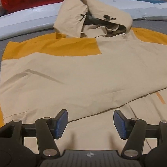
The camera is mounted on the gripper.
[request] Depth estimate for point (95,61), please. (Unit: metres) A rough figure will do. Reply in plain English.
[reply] About 0.35 meters.
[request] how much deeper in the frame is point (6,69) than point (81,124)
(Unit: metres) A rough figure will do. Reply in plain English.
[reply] Depth difference is 0.09 meters.
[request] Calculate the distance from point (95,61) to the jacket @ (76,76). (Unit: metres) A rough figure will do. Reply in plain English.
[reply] I get 0.07 meters.
